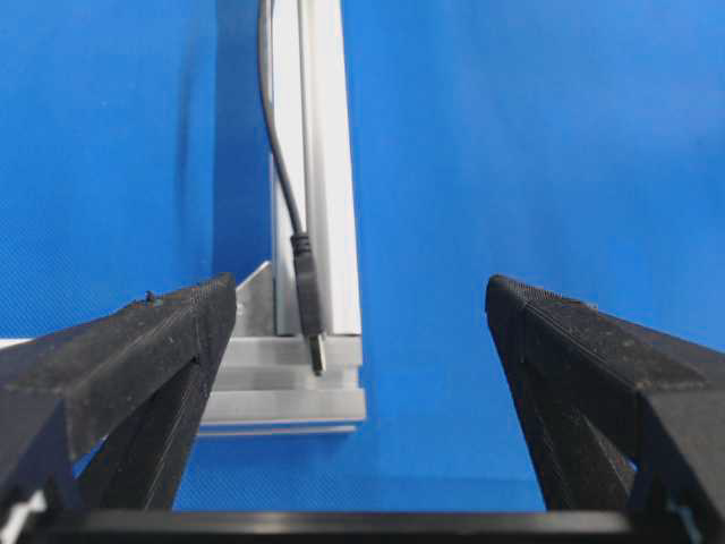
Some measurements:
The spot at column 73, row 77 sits 308 mm from the camera.
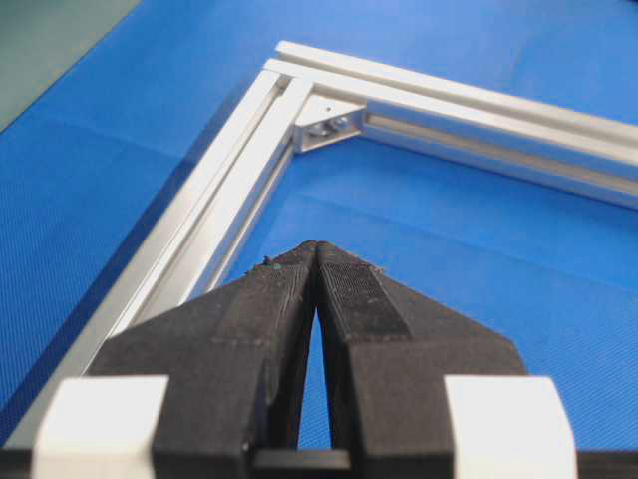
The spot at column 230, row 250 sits 276 mm from the camera.
